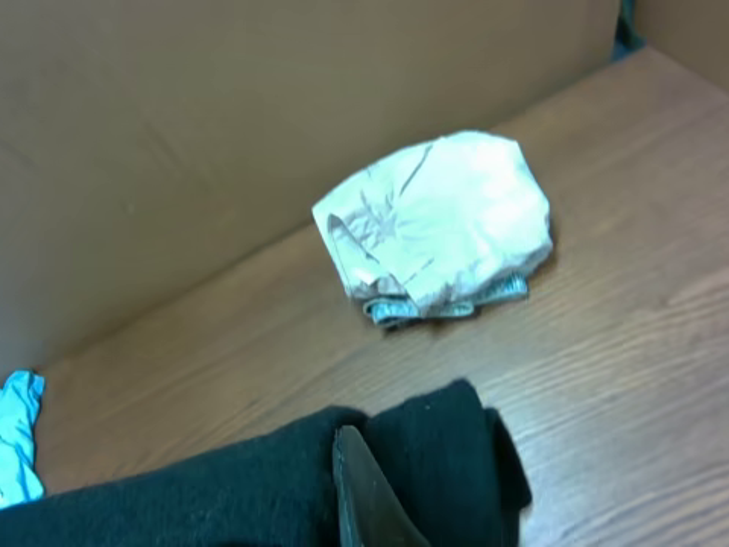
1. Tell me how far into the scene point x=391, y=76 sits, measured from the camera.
67.4 centimetres
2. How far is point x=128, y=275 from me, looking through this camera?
76.4 centimetres
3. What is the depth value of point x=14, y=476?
72.6 centimetres
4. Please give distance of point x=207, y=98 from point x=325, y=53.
15.6 centimetres
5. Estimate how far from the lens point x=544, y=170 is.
73.2 centimetres
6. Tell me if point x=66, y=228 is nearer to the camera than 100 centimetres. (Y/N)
Y
